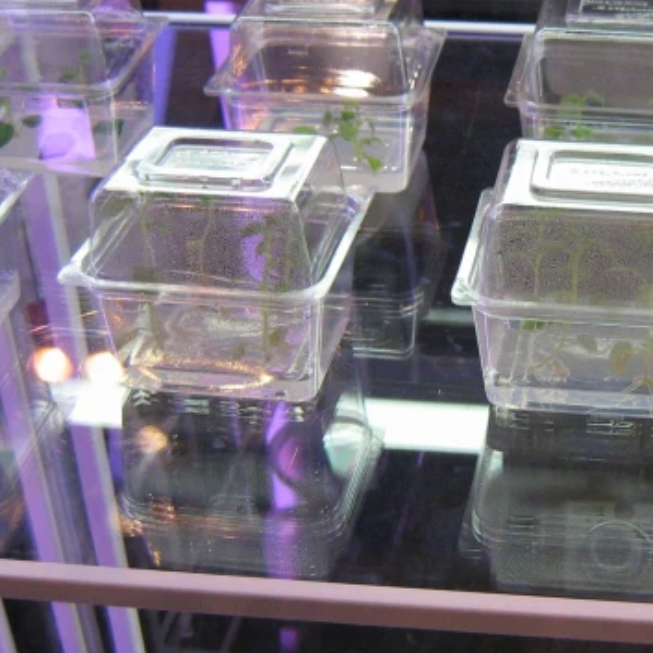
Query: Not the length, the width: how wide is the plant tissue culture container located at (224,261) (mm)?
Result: 107
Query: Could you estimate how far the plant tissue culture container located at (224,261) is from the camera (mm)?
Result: 831
